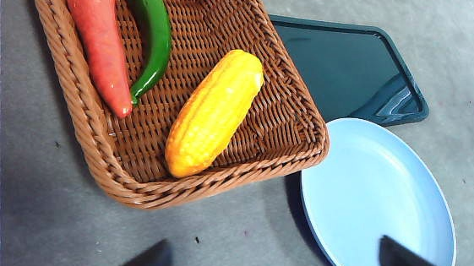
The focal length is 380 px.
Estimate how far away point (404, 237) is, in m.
0.422
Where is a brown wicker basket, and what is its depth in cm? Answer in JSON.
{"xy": [295, 130], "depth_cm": 35.0}
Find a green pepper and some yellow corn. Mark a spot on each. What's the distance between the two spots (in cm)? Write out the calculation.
Green pepper: at (146, 7), depth ≈ 33.8 cm
Yellow corn: at (214, 112), depth ≈ 29.9 cm
Gap in the image plane ≈ 11.7 cm
Depth gap = 33.8 − 29.9 = 3.9 cm
Straight-line distance = √(gap in the image plane² + depth gap²) = √(11.7² + 3.9²) = 12.3 cm
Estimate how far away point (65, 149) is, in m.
0.287
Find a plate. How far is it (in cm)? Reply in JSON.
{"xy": [372, 198], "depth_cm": 42.5}
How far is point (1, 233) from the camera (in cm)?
24.4
